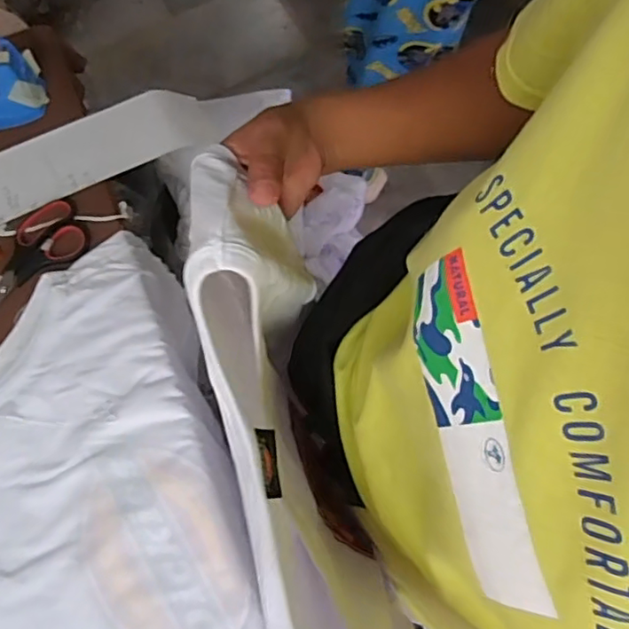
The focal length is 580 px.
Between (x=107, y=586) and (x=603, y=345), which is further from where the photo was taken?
(x=107, y=586)

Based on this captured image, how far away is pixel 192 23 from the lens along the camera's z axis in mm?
1555

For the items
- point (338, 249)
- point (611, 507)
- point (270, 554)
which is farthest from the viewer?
point (338, 249)

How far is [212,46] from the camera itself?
1.57 meters

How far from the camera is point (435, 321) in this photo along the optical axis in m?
0.28

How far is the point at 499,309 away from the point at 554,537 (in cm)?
9.1

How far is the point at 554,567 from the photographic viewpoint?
0.24 meters

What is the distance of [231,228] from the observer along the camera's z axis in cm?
30.5

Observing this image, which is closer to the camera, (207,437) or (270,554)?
(270,554)

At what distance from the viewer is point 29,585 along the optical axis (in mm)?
463

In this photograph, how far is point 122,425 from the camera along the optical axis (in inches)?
20.02

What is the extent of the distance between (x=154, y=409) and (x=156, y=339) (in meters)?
0.07

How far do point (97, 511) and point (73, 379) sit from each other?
12.1cm

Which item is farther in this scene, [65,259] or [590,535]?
[65,259]

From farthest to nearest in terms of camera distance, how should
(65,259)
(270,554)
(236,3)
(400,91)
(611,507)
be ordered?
(236,3) > (65,259) > (400,91) > (270,554) > (611,507)

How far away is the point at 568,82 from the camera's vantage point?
242 millimetres

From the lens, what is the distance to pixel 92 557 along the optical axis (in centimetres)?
48.0

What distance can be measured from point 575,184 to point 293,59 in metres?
1.55

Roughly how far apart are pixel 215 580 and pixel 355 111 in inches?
15.31

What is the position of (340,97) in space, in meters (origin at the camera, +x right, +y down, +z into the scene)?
(0.015, -0.150, 0.404)

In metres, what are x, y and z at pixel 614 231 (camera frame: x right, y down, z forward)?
(0.102, -0.029, 0.223)

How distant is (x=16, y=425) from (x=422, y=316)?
398 mm

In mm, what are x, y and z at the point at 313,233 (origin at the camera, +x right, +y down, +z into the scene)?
(-6, -123, 886)
